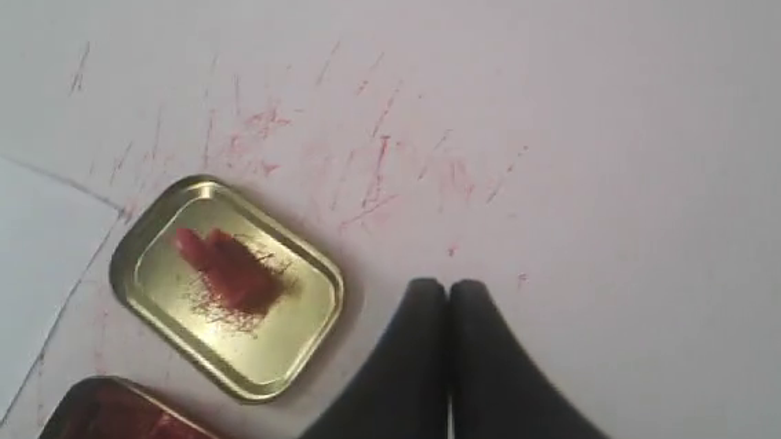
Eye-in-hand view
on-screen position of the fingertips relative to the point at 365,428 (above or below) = above
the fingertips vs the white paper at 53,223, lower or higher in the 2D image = lower
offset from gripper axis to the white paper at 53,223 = left 22.5 cm; down 10.0 cm
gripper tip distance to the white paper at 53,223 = 36.5 cm
